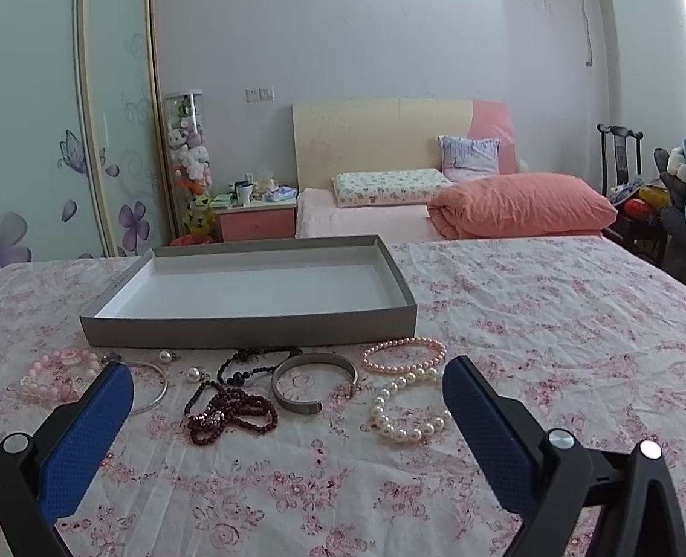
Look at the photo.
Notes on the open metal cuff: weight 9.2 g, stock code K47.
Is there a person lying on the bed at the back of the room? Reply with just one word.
No
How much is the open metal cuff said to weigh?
The open metal cuff is said to weigh 9.2 g.
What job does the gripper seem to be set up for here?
It looks set up to sort the jewelry into the open box.
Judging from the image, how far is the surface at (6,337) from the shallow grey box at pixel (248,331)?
~319 mm
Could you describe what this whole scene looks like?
This is a bedroom seen from behind a black gripper with dark blue pads. In front is a surface covered in pink floral cloth, with an open grey box and several pieces of jewelry on it. Behind it are a bed with pink bedding, a small nightstand and a tall clear case of stuffed toys.
